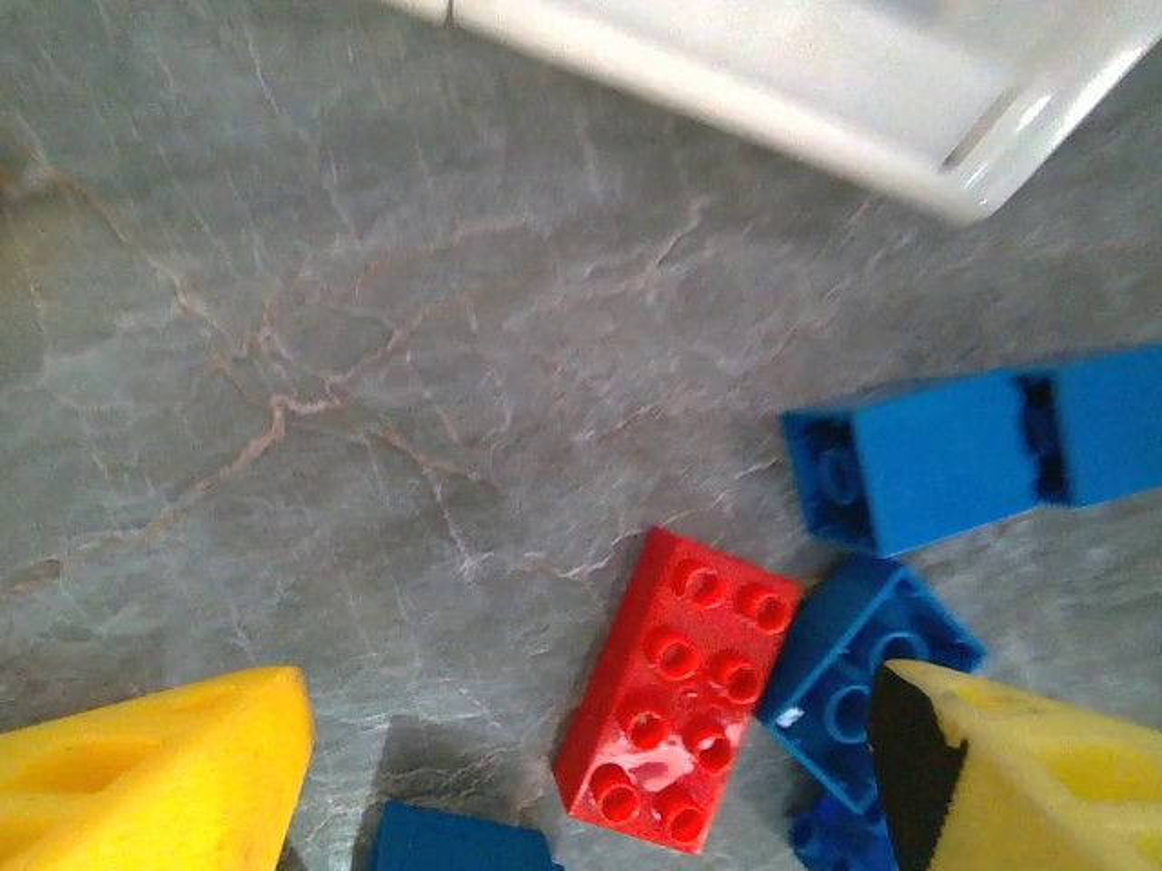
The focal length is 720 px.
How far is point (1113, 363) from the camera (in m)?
0.16
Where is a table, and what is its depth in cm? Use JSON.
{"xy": [273, 273], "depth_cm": 15.3}
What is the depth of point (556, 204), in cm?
16.4
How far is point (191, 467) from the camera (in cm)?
15.1
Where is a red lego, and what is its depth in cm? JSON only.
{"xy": [681, 708], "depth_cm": 15.2}
